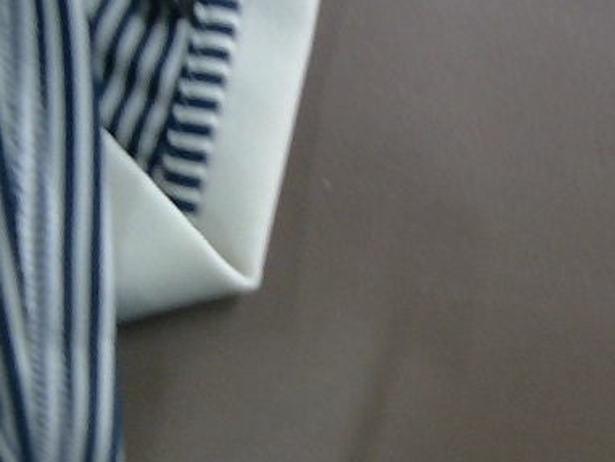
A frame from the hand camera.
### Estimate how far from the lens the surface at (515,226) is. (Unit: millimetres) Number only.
218

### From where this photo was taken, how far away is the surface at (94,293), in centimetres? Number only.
18.8

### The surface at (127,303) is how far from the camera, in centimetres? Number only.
19.3

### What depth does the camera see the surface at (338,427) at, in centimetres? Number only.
21.4

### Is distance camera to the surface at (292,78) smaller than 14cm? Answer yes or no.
No.

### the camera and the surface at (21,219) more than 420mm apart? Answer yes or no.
No.

